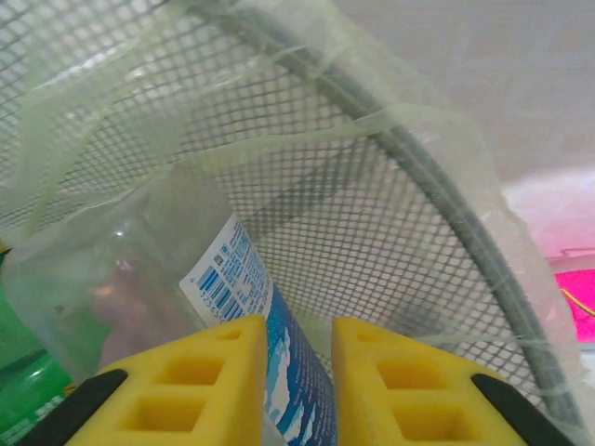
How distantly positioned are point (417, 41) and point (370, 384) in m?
0.24

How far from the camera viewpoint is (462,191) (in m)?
0.10

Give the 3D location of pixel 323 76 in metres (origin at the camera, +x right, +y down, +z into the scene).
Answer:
(0.007, -0.034, 0.086)

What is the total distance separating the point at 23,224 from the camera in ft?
0.49

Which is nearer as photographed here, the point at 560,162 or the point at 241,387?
the point at 241,387

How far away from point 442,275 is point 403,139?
46 mm

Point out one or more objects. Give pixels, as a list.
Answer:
- blue label (232, 280)

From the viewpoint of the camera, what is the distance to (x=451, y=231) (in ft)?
0.35

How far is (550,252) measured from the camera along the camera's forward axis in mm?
440

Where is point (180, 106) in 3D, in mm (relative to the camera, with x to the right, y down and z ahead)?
(-30, -30, 94)

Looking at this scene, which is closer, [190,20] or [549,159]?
[190,20]

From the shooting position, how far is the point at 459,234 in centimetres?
10.6

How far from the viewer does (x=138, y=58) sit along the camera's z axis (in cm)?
8.3

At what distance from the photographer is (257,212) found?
0.432 feet

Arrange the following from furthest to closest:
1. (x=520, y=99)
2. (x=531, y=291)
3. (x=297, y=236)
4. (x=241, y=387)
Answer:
(x=520, y=99) → (x=297, y=236) → (x=531, y=291) → (x=241, y=387)

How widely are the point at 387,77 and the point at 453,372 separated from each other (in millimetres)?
69

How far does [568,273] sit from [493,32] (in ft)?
1.11

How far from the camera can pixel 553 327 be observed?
0.353 feet
